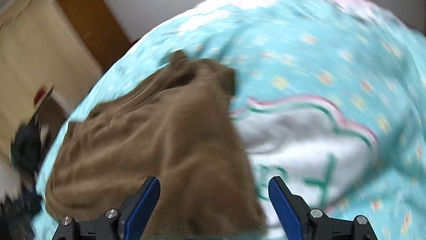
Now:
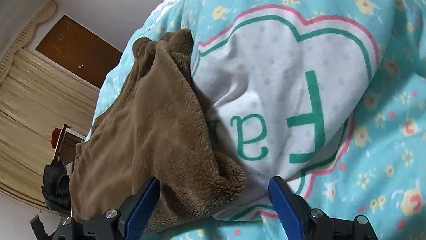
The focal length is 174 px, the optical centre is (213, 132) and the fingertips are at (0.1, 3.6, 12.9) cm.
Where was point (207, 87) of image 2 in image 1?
[248, 137]
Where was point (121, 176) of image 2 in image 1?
[137, 182]
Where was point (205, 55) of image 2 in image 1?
[256, 113]
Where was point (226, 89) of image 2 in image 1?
[260, 143]
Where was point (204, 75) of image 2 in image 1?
[250, 128]
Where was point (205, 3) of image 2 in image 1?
[266, 64]
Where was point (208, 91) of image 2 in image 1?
[247, 140]
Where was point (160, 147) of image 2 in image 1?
[202, 175]
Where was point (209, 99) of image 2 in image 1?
[245, 146]
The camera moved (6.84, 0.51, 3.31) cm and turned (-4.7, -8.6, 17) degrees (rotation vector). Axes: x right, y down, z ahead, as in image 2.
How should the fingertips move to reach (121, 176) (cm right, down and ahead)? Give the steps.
Match in image 1: (137, 182)
Lens distortion: too large to triangulate
Depth ≈ 19.9 cm
Right of the camera ≈ -12.1 cm
Down from the camera ≈ 5.6 cm
Offset = (right, down, depth) - fingertips = (-12.1, 5.6, 19.9) - (0.1, 3.6, 12.9) = (-12.2, 2.0, 7.0) cm
Would closing now pinch that exact spot? no
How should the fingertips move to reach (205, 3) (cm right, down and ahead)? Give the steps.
Match in image 1: (266, 64)
Lens distortion: too large to triangulate
Depth ≈ 12.2 cm
Right of the camera ≈ -0.7 cm
Down from the camera ≈ -11.4 cm
Offset = (right, down, depth) - fingertips = (-0.7, -11.4, 12.2) - (0.1, 3.6, 12.9) = (-0.8, -15.0, -0.7) cm
Would closing now pinch that exact spot? no
